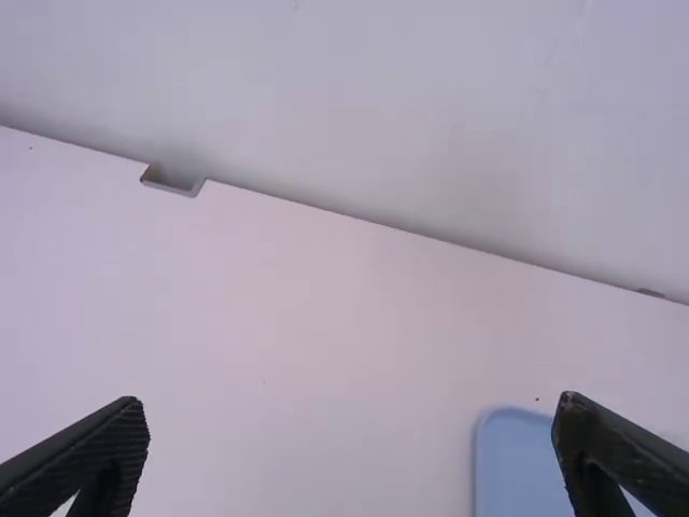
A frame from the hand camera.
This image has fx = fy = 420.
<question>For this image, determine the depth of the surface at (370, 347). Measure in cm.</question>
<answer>38.8 centimeters.</answer>
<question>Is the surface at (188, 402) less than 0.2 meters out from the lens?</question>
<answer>No.</answer>
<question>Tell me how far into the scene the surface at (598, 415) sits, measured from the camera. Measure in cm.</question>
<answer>7.9 centimeters.</answer>
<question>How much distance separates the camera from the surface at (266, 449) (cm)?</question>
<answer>32.4 centimeters.</answer>
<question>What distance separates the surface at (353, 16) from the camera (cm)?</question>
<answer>32.9 centimeters.</answer>
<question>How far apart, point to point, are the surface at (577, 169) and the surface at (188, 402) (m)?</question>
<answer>0.402 meters.</answer>
